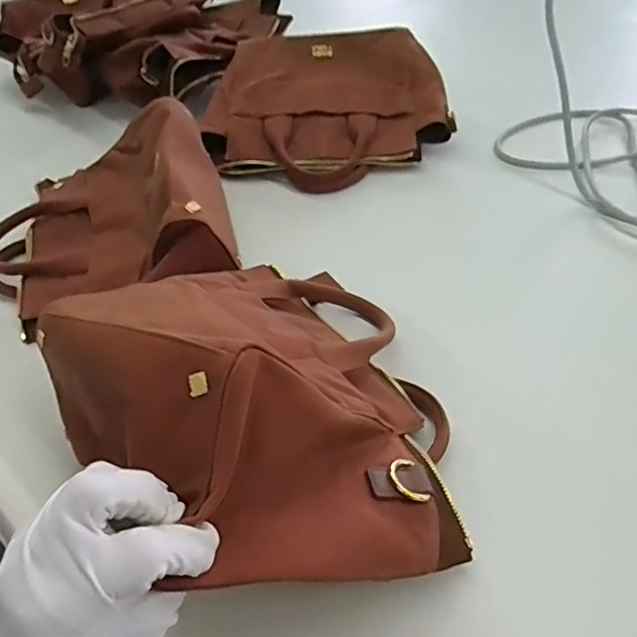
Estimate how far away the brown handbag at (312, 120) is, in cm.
70.4
